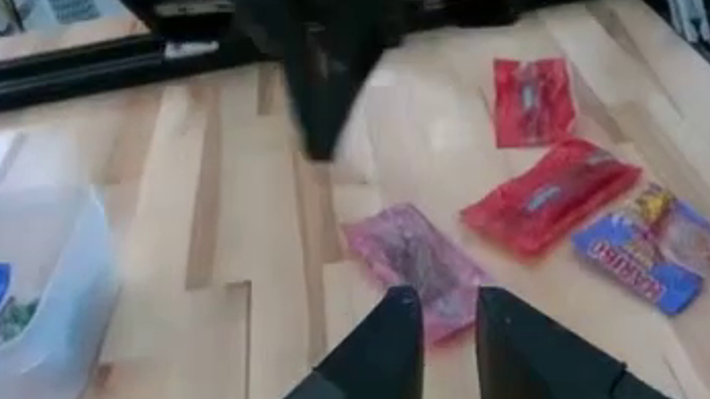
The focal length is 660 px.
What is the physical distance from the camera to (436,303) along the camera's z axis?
37.1 cm

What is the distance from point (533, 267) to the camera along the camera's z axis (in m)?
0.38

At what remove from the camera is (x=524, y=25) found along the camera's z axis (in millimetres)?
599

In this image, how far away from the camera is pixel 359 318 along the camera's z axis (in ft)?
1.23

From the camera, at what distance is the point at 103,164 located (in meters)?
0.54

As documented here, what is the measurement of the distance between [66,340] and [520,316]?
1.048ft

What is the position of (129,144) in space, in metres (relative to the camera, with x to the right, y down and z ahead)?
(-0.185, -0.046, 0.557)

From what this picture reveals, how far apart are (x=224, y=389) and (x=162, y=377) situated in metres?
0.04

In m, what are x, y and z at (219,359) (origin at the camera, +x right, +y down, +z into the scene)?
(-0.074, 0.088, 0.369)

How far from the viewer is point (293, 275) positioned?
40.9cm

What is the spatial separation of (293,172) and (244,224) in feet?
0.19

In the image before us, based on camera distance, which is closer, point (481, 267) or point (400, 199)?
point (481, 267)

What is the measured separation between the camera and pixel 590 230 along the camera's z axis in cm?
38.2

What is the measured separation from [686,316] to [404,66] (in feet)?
1.07

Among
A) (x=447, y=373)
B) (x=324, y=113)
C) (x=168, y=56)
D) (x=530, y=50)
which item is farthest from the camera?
(x=168, y=56)

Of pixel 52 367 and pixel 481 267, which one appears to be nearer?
pixel 52 367

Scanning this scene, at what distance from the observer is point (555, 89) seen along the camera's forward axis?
0.51 m

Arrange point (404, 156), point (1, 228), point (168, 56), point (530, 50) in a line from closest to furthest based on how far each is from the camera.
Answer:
1. point (1, 228)
2. point (404, 156)
3. point (530, 50)
4. point (168, 56)

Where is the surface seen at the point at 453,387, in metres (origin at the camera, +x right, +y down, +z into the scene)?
(0.049, 0.094, 0.329)

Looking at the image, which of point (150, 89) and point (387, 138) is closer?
point (387, 138)

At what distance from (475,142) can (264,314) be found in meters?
0.20

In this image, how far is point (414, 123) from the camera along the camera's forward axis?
51.0 cm

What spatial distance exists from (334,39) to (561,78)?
0.923 ft
